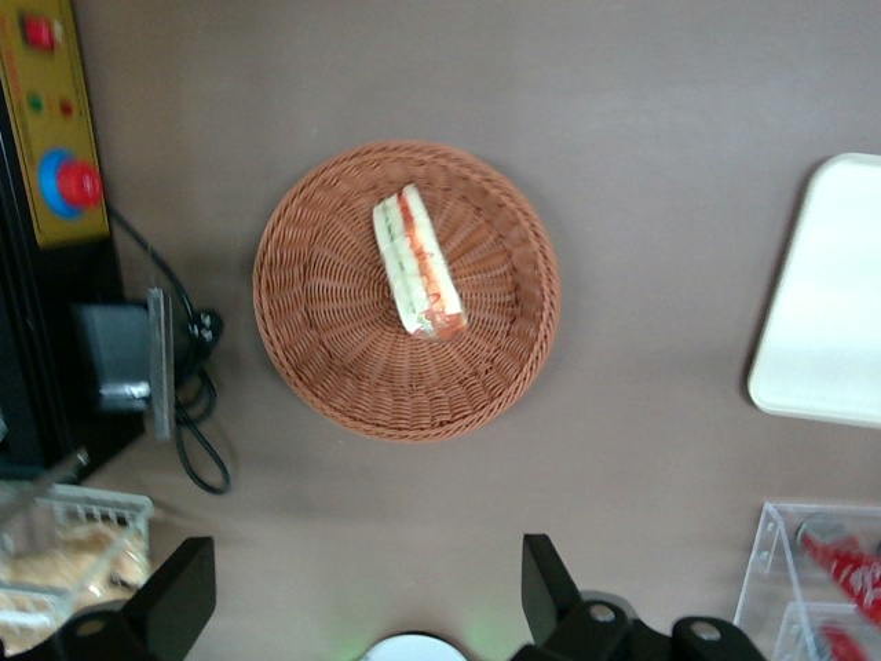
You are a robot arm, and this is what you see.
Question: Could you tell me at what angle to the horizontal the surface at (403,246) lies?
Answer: 44 degrees

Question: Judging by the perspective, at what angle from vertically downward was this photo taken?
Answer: 16 degrees

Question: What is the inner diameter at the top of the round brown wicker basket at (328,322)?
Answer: 27.2 cm

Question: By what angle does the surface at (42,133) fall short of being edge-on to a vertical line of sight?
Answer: 4 degrees

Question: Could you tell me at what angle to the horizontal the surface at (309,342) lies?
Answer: 54 degrees

